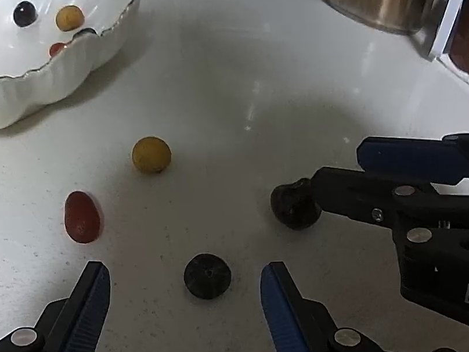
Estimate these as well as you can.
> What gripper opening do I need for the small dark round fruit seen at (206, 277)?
2.2 cm
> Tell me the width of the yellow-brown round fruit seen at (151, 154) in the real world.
2.2 cm
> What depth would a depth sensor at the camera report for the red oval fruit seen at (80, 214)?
18.4 cm
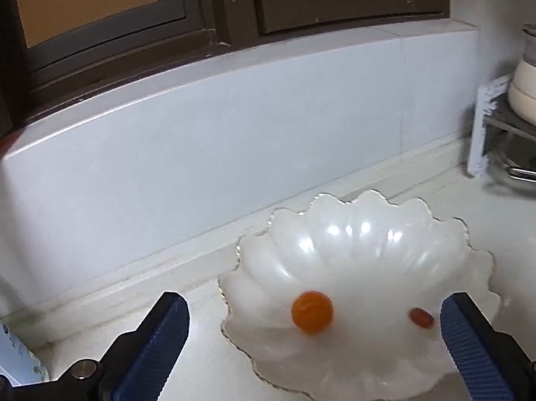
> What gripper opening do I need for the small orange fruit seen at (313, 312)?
4.4 cm
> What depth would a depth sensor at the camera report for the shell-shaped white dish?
43.9 cm
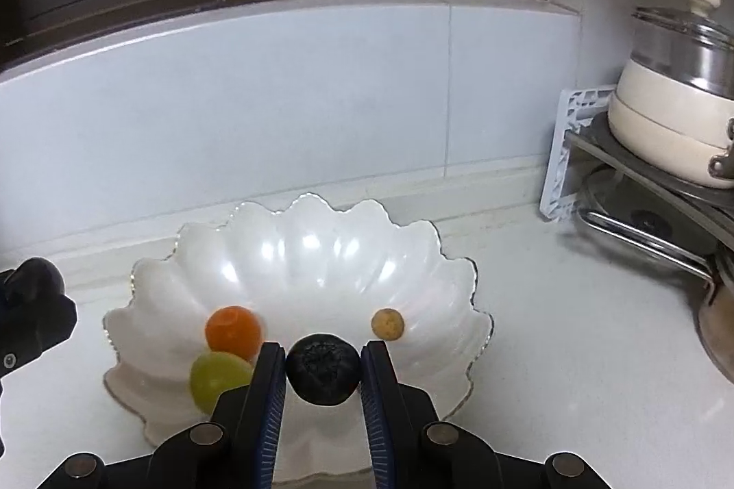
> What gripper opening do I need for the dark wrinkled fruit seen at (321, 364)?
2.2 cm
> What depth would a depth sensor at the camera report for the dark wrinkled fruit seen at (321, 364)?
11.7 cm
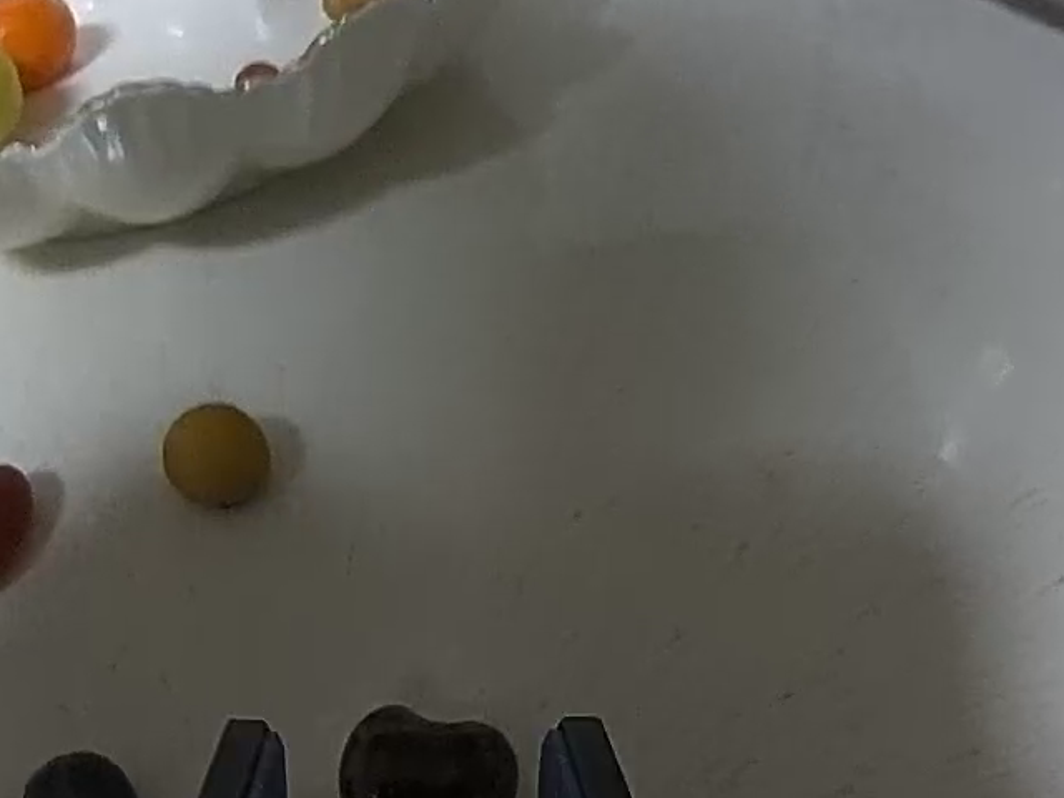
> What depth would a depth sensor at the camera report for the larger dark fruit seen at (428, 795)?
15.6 cm
